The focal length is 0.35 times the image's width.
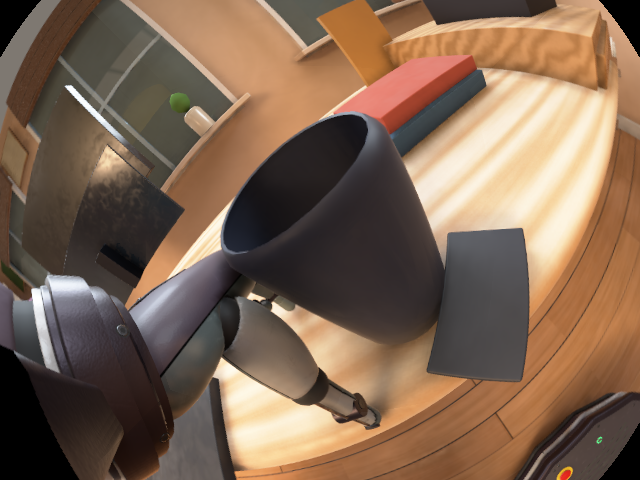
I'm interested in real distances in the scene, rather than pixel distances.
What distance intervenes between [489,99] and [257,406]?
504mm

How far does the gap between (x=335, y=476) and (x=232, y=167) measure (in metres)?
1.671

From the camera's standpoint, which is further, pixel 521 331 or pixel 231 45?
pixel 231 45

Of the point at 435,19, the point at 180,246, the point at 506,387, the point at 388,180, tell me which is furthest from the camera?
the point at 180,246

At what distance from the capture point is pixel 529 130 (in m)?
0.153

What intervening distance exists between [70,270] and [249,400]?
947 mm

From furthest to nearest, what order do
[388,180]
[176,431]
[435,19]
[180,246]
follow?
[180,246]
[435,19]
[176,431]
[388,180]

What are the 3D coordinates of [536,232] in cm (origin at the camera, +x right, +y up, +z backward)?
(17.0, 0.6, -11.5)

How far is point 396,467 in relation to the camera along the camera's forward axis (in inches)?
18.97

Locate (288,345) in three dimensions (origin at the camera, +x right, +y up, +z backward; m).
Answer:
(-0.013, -0.042, -0.082)

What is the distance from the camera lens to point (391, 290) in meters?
0.086

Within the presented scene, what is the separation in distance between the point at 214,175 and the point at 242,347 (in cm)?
131.8

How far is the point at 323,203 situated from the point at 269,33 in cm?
137.4

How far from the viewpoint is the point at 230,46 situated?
793mm

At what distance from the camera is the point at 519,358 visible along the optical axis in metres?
0.072

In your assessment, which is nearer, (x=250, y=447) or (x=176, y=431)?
(x=250, y=447)

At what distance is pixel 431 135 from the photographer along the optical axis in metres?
0.255

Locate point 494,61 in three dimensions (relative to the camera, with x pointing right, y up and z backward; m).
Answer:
(0.338, 0.345, -0.231)

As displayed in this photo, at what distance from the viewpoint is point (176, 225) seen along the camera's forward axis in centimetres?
123.5

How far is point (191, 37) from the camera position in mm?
679

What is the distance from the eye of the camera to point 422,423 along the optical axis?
1.830 ft

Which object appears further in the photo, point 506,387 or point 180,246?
point 180,246

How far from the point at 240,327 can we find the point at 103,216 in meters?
0.763
